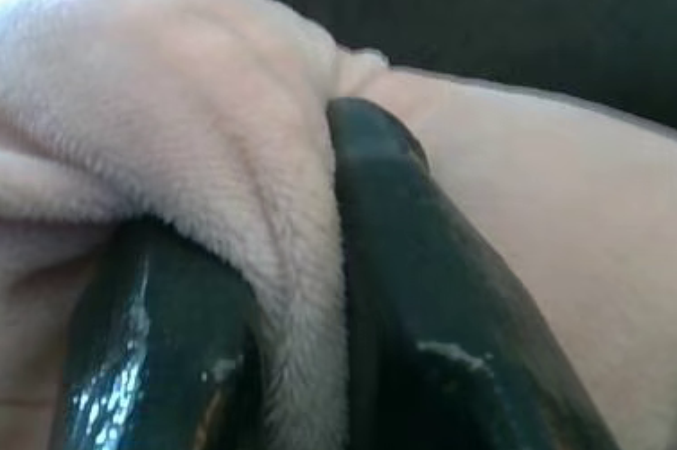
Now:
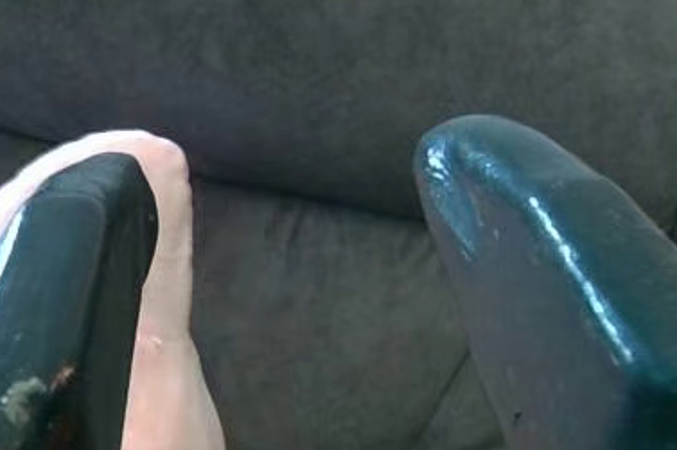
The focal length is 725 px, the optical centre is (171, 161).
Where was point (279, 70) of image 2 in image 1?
[387, 18]
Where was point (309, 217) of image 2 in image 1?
hidden
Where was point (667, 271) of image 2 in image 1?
on the gripper
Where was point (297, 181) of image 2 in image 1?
hidden
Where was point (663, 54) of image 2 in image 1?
out of view
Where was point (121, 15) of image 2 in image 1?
out of view
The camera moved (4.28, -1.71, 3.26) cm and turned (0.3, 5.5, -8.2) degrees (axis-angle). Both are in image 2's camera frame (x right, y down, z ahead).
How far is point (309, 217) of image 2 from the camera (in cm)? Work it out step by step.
Match in image 1: hidden, so can't triangulate
Depth by eye ~ 51.9 cm
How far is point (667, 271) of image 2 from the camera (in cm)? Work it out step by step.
Match in image 1: it moves with the camera, so can't triangulate
Depth by eye ~ 6.2 cm
